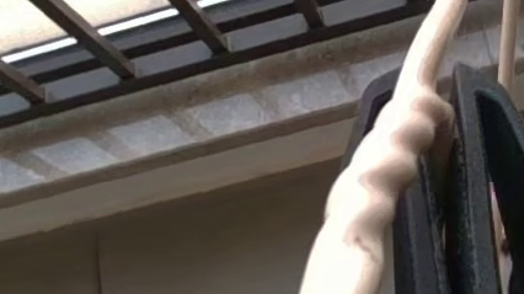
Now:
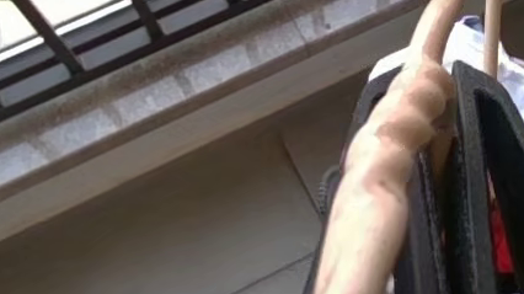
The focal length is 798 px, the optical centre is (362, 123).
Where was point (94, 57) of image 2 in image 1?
[245, 36]
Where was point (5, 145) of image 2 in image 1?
[137, 117]
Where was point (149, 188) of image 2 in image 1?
[292, 186]
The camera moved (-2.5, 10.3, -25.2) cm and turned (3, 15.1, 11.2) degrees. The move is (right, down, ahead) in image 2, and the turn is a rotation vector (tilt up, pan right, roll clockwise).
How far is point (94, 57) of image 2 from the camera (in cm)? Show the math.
Match in image 1: (245, 36)
Lens distortion: small
Corrected for the turn = (245, 36) rotated by (-3, -15.1, -11.2) degrees = (6, 121)
Parallax in x = 6 - 94 = -88 px
Pixels from centre = 6 - 362 = -356 px
Depth = (focal length * move right - pixels from centre * move ahead) / parallax = (798 * (-2.5) - (-356) * (-25.2)) / (-88) = (-1995 - 8971.2) / (-88) = -10966.2 / (-88) = 124.6 cm
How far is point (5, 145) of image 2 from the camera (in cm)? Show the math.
Match in image 1: (137, 117)
Lens distortion: small
Corrected for the turn = (137, 117) rotated by (-3, -15.1, -11.2) degrees = (-106, 232)
Parallax in x = -106 - 5 = -111 px
Pixels from centre = -106 - 362 = -468 px
Depth = (focal length * move right - pixels from centre * move ahead) / parallax = (798 * (-2.5) - (-468) * (-25.2)) / (-111) = (-1995 - 11793.6) / (-111) = -13788.6 / (-111) = 124.2 cm
